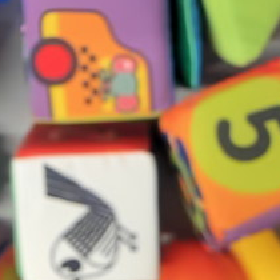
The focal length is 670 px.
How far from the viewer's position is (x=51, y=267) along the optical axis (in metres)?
0.383

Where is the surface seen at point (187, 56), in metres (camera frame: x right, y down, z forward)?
(0.025, -0.044, 0.359)

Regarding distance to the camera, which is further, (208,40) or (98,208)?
(208,40)

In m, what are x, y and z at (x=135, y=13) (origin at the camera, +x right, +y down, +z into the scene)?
(-0.002, -0.065, 0.346)

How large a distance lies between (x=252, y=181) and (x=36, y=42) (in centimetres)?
13.4

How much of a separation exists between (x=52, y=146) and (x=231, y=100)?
0.104 m

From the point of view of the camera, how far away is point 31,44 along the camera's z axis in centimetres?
35.0

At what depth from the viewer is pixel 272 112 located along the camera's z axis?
360 millimetres

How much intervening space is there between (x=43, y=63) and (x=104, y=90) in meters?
0.035

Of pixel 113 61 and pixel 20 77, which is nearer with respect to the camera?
pixel 113 61

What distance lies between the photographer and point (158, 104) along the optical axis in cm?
35.8

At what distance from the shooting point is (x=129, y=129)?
0.409 meters

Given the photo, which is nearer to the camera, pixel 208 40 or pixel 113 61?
pixel 113 61

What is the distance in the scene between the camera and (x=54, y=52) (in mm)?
351

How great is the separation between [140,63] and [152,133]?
79mm

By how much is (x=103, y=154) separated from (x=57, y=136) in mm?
46

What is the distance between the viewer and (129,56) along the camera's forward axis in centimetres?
35.0

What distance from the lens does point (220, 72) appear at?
16.33 inches

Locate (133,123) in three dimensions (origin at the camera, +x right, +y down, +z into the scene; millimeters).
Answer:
(-4, -10, 421)

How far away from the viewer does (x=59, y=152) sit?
1.214 feet

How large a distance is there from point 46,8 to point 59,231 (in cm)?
12.3
